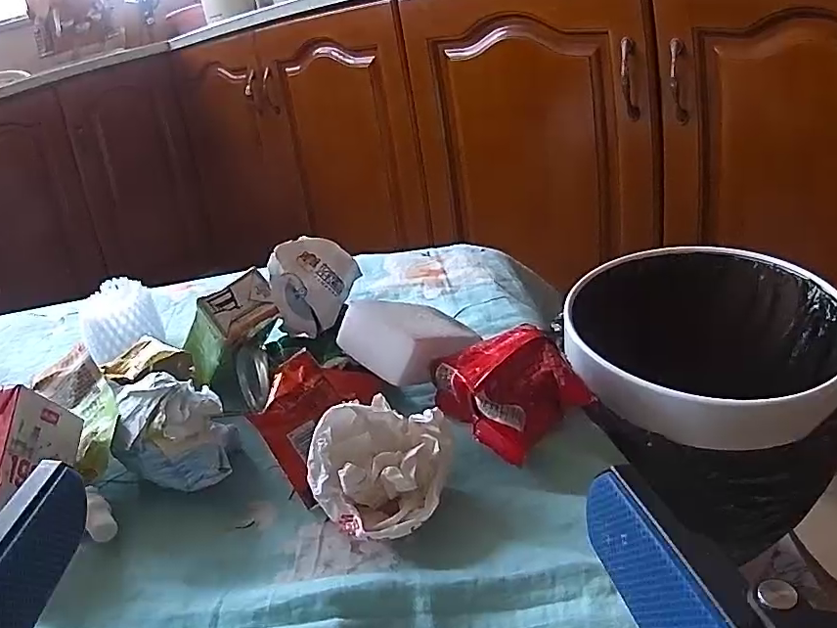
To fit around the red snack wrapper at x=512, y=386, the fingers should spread 5.7 cm.
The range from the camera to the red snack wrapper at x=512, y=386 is 28.2 cm.
